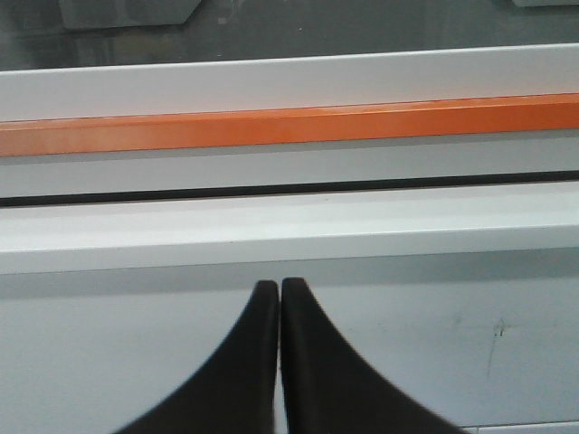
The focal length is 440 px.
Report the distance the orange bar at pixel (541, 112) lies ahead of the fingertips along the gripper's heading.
roughly 21.8 cm
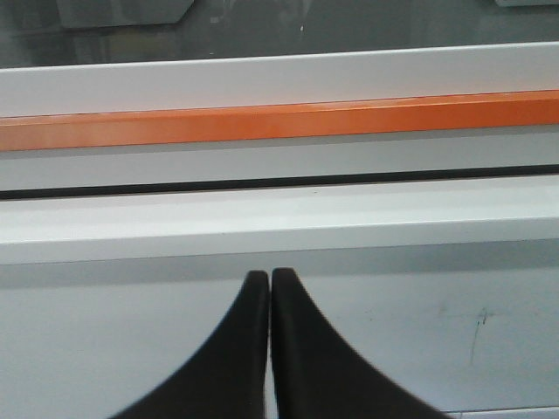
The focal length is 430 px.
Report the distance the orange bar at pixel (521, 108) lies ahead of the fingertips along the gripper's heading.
roughly 21.8 cm
